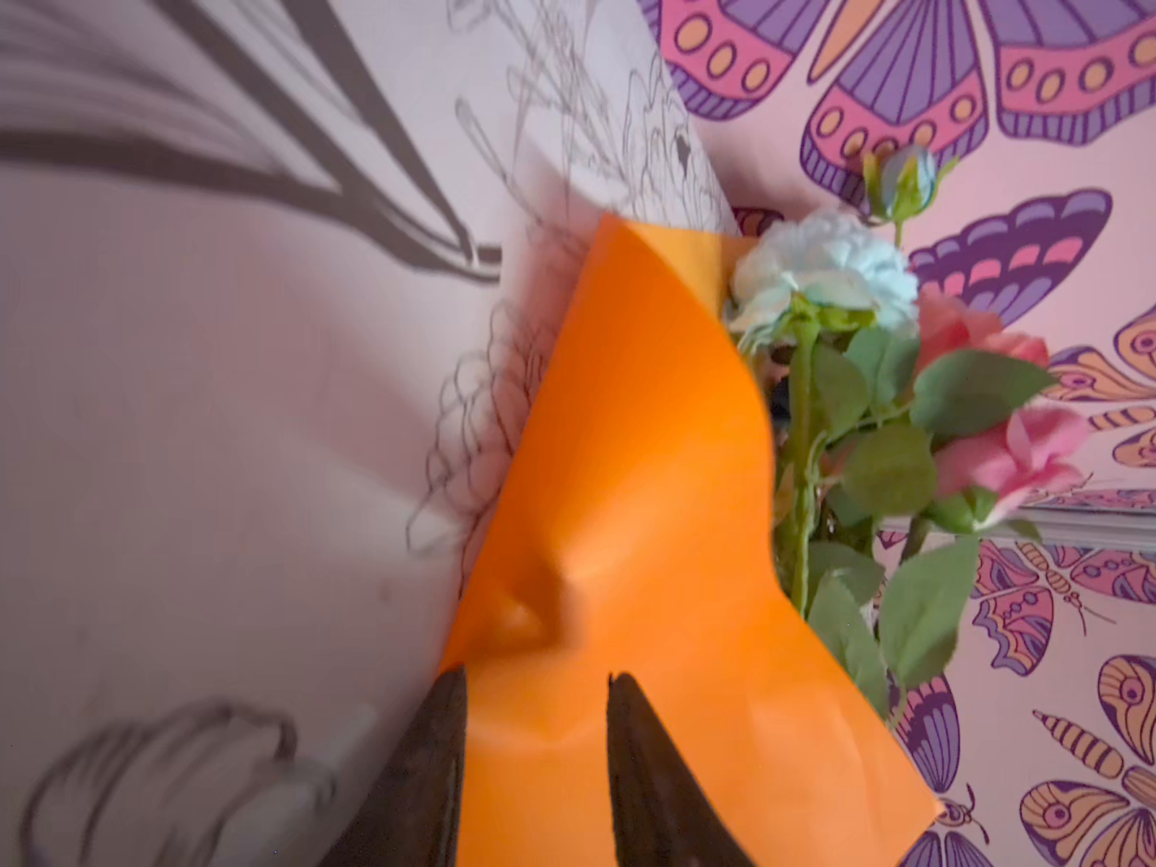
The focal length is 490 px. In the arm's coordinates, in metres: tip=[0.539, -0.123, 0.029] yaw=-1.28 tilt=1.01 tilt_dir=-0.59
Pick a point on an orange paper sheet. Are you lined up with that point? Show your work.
Orange paper sheet: at (621, 576)
Going straight down, the gripper lands at: (493, 691)
Offset right in the image ≈ 0.033 m
Offset up in the image ≈ 0.018 m
Image right, in the arm's axes = (cos(yaw), sin(yaw)) = (cos(-1.28), sin(-1.28)) = (0.287, -0.958)
Image up, in the arm's axes = (-sin(yaw), cos(yaw)) = (0.958, 0.287)
Move = offset right × image right + offset up × image up = 0.033 × (0.287, -0.958) + 0.018 × (0.958, 0.287) = (0.027, -0.026) m
New position = tip + move = (0.539, -0.123) + (0.027, -0.026) = (0.566, -0.149) m
Length of the move = √(0.027² + (-0.026)²) = 0.037 m
Lined up (within 0.02 m)? 0.037 ≥ 0.02, so no
